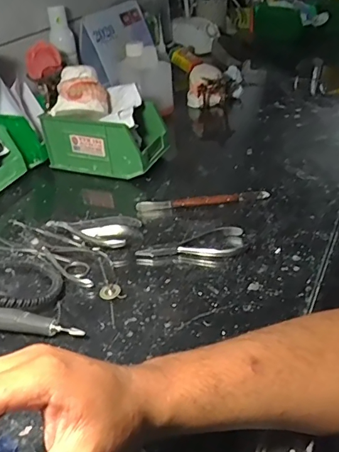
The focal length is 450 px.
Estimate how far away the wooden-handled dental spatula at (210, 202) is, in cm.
59.7
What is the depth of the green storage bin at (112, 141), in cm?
70.4
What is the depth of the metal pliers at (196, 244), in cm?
52.5
